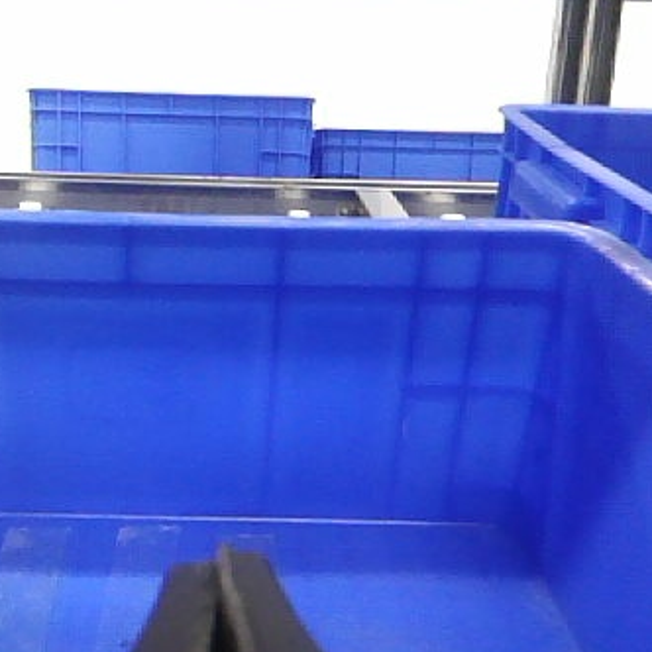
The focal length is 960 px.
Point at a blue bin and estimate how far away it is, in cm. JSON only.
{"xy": [85, 132], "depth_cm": 107.1}
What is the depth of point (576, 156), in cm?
54.3
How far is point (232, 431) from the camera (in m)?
0.447
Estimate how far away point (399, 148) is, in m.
1.186
